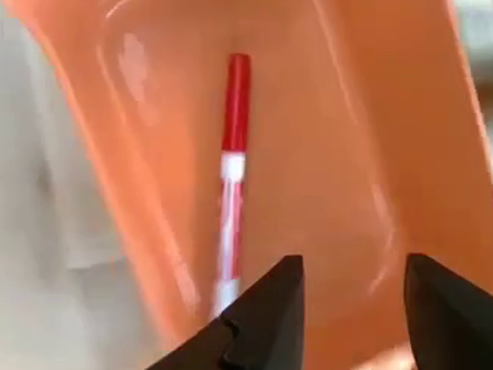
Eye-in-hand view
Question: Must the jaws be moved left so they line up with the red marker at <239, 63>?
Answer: yes

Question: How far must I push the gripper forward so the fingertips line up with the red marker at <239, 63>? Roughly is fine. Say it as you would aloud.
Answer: thirteen centimetres

